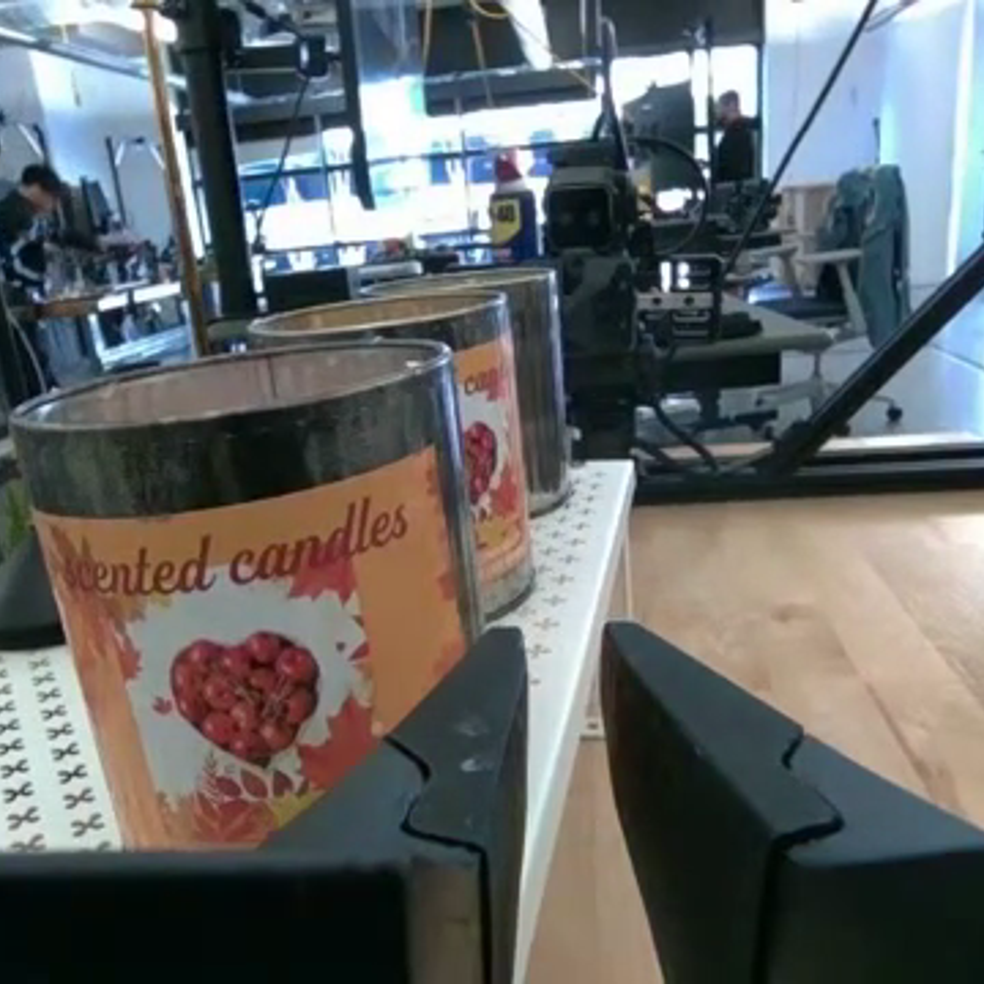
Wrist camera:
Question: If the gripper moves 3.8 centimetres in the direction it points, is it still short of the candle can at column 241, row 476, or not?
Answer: no

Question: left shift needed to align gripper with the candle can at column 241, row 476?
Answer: yes

